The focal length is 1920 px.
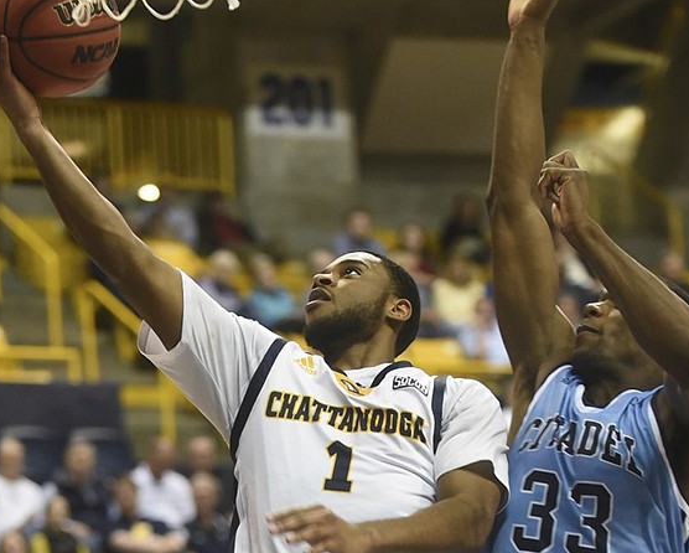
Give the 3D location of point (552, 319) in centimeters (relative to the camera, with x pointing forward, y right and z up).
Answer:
(537, 58, -12)

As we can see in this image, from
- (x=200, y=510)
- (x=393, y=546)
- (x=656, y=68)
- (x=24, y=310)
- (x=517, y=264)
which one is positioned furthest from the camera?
(x=656, y=68)

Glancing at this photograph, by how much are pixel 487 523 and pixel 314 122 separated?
48.4 feet

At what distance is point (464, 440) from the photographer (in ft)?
15.4

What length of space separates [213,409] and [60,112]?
1419 centimetres

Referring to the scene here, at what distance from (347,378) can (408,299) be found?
33cm

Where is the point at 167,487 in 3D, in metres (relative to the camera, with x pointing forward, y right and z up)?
(12.40, -1.15, -1.37)

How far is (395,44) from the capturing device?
1930 cm

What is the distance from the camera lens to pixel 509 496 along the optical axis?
198 inches

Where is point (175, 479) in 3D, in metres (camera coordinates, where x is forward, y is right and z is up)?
(12.45, -1.10, -1.32)

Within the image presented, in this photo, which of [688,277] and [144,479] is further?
[688,277]

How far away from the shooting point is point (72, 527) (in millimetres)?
11459

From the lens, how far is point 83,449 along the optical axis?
12013 millimetres

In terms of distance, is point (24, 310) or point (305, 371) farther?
point (24, 310)

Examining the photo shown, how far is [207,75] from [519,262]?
14.3m

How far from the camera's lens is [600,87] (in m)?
22.9

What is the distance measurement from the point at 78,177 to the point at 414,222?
15450mm

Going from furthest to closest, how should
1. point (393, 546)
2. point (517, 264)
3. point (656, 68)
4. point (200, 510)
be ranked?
point (656, 68)
point (200, 510)
point (517, 264)
point (393, 546)

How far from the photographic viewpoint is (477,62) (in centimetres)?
1972

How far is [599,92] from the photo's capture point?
75.2 feet

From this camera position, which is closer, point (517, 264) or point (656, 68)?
point (517, 264)

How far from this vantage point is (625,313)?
4.72 m

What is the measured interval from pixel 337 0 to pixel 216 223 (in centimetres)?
279
